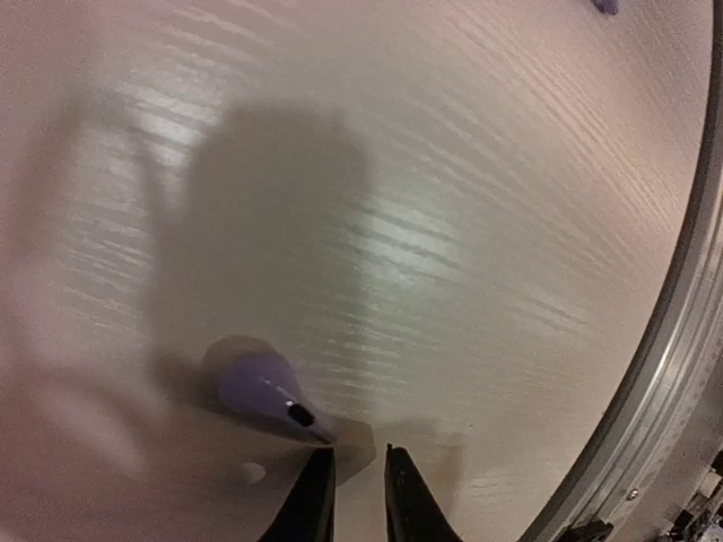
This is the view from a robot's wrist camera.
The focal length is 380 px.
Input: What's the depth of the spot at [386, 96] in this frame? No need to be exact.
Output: 8 centimeters.
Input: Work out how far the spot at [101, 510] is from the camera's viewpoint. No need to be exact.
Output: 7 centimeters.
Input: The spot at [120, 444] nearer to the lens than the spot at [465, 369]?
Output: Yes.
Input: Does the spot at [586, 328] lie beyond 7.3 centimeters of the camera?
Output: Yes.
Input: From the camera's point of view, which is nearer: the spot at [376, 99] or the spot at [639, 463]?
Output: The spot at [376, 99].
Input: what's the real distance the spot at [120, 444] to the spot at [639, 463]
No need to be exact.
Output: 28 centimeters.
